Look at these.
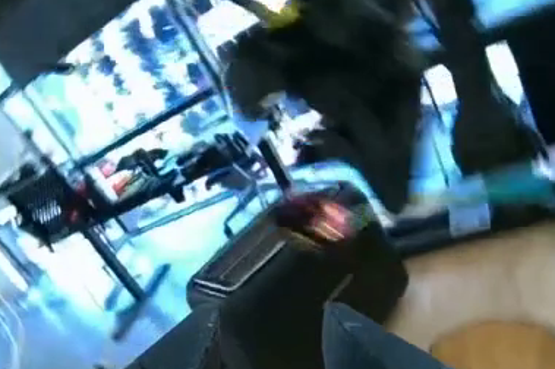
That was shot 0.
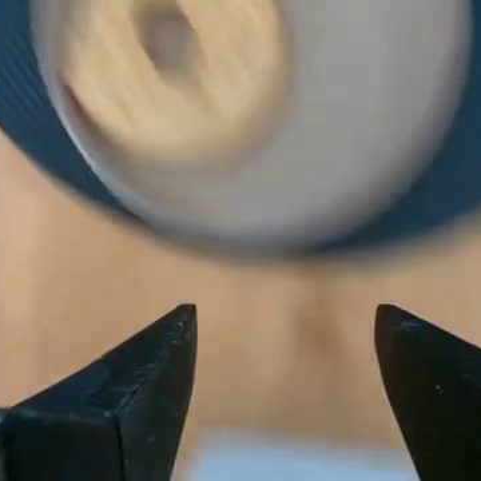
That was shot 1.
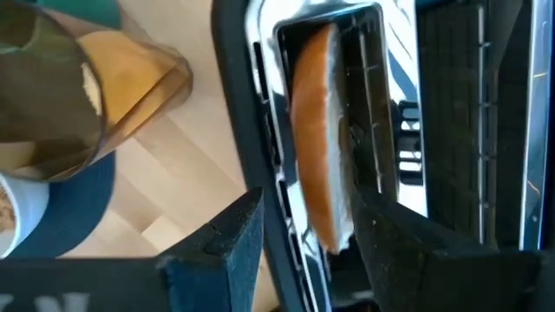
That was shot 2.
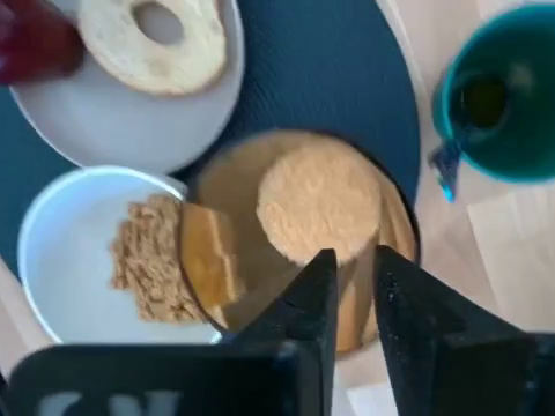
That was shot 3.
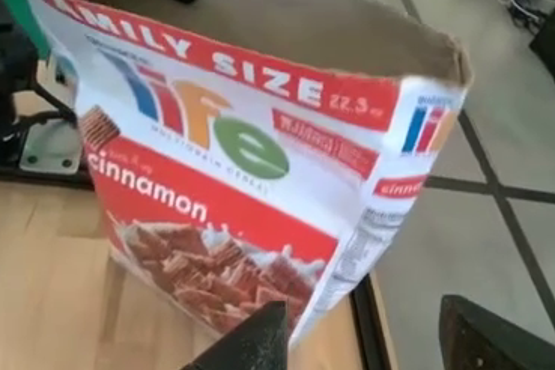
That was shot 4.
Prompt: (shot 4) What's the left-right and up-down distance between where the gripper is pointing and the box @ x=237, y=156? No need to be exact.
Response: 5 centimeters left and 1 centimeter up to line up with the box @ x=237, y=156.

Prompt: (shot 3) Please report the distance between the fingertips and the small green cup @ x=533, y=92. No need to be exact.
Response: I'd put it at 20 centimeters.

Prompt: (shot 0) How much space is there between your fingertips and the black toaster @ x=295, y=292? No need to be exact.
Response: It's 40 centimeters.

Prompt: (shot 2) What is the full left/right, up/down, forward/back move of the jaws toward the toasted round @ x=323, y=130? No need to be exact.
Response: I'd say 0 centimeters right, 3 centimeters up and 0 centimeters back.

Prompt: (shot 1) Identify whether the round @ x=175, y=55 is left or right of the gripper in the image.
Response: Easy: left.

